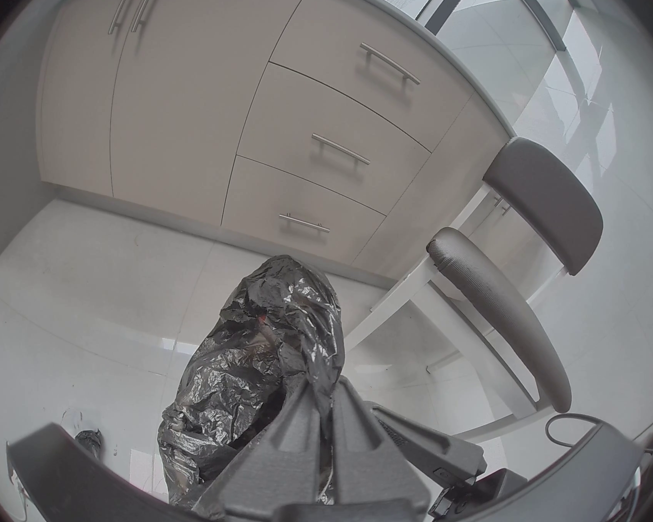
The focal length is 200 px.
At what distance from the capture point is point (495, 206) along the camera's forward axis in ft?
1.911

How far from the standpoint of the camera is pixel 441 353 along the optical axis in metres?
0.785

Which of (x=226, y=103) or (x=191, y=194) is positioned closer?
(x=226, y=103)

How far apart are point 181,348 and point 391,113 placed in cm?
73.3

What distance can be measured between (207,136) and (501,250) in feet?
3.866

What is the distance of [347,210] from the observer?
0.570m

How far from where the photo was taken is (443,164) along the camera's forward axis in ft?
1.601

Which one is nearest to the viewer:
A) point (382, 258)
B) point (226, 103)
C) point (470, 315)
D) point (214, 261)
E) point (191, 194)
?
point (470, 315)

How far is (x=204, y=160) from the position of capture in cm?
41.4

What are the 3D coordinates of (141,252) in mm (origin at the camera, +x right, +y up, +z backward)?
(-560, 33, -462)

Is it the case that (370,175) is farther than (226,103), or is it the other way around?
(370,175)

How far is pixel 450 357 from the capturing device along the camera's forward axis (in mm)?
610

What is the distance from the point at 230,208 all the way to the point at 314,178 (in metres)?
0.249

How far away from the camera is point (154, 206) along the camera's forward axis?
46.3 cm

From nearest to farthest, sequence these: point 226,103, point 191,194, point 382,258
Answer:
1. point 226,103
2. point 191,194
3. point 382,258

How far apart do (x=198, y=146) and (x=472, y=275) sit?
1.948 ft

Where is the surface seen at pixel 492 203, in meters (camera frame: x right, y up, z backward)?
(0.601, 0.217, -0.579)

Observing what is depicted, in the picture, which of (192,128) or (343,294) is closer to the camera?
(192,128)

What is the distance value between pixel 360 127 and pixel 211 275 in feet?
1.874

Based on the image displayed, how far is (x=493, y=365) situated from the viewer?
214mm

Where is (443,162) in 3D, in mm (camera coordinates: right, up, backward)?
(329, 281, -484)

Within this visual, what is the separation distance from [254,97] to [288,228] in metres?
0.358

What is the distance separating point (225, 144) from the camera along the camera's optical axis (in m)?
0.401
